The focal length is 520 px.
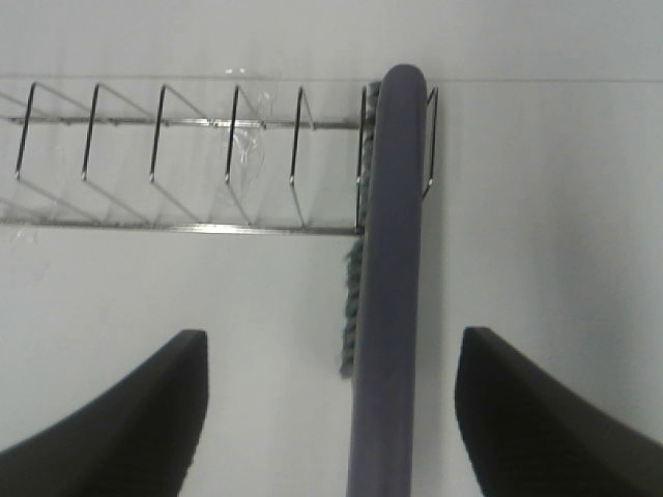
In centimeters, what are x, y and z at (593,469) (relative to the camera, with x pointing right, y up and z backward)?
(3.3, -3.0, -6.6)

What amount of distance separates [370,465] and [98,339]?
222 millimetres

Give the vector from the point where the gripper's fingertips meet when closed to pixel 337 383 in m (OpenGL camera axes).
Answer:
(0.004, -0.074, -0.237)

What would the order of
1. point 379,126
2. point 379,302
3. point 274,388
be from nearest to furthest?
1. point 379,302
2. point 379,126
3. point 274,388

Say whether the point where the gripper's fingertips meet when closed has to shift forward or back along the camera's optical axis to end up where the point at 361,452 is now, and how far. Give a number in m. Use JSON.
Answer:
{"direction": "forward", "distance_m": 0.125}

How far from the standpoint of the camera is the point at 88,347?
0.365 meters

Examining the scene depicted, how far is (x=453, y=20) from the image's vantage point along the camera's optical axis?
0.396 metres

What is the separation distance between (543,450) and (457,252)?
29.7cm

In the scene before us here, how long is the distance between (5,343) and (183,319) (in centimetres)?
12.5

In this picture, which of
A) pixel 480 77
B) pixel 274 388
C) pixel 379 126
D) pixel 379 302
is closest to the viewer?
pixel 379 302

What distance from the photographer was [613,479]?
0.063 m

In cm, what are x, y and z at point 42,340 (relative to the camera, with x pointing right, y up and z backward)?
(-20.2, -7.7, -36.7)

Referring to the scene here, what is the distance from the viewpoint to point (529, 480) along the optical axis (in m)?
0.084

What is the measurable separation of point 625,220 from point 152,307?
1.113 ft

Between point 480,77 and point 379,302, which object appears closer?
point 379,302

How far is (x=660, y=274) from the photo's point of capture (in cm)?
36.2

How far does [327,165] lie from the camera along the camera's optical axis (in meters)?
0.383

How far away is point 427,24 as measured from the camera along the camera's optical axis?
1.301 feet

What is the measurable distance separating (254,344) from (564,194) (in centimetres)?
24.5

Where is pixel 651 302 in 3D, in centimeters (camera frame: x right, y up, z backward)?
(21.9, -5.0, -35.9)

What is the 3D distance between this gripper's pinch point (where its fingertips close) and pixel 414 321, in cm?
15.3

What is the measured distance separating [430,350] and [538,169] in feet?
0.499

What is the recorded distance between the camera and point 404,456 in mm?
246

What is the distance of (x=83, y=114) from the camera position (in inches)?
15.46

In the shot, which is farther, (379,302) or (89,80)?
(89,80)

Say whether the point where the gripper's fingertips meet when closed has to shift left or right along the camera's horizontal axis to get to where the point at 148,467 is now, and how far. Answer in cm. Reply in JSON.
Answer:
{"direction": "left", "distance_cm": 3.0}
